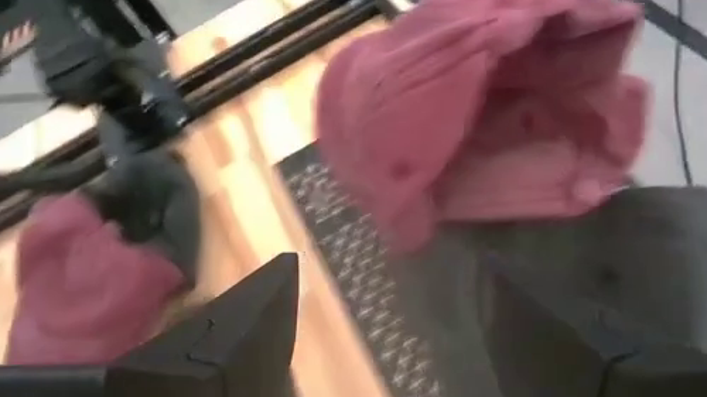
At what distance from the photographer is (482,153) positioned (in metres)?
0.263

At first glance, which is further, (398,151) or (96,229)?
(96,229)

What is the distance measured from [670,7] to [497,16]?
1749mm

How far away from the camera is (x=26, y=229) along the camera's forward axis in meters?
0.434

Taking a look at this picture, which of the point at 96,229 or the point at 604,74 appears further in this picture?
the point at 96,229

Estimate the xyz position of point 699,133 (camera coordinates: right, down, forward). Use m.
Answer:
(0.983, -0.185, 1.301)

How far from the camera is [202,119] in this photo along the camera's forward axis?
62.9 centimetres

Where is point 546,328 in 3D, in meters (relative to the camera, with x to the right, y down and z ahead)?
(0.032, 0.022, 0.077)

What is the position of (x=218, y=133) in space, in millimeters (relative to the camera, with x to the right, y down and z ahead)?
(-181, -87, 611)

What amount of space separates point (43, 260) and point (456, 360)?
0.396 metres

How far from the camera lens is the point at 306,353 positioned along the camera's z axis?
1.473ft

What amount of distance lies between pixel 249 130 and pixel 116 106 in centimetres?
16.9

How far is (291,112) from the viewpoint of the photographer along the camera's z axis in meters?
0.596

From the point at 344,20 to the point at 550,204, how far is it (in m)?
0.470

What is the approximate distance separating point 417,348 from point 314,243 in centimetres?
10.8

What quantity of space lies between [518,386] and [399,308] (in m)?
0.224

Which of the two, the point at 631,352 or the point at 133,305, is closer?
the point at 631,352

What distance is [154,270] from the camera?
0.437m

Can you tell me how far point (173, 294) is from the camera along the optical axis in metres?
0.502

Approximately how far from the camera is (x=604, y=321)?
0.072m

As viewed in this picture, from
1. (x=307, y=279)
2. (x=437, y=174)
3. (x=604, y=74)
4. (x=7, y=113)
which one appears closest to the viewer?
(x=437, y=174)

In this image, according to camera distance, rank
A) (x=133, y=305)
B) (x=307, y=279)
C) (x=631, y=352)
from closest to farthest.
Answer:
1. (x=631, y=352)
2. (x=133, y=305)
3. (x=307, y=279)

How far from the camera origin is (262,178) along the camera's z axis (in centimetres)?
55.8
